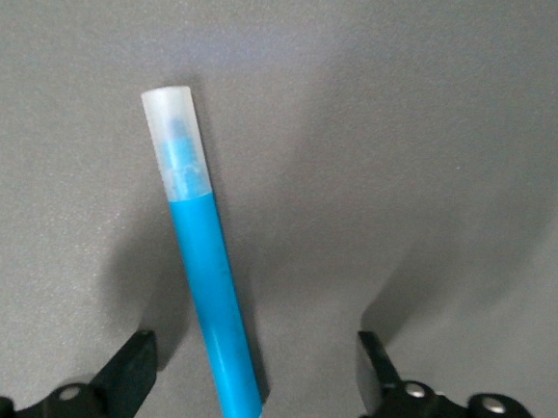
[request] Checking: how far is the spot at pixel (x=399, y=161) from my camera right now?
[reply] Approximately 13.5 cm.
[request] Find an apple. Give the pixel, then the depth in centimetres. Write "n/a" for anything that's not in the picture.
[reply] n/a
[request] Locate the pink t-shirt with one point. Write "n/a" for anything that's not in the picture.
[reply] n/a
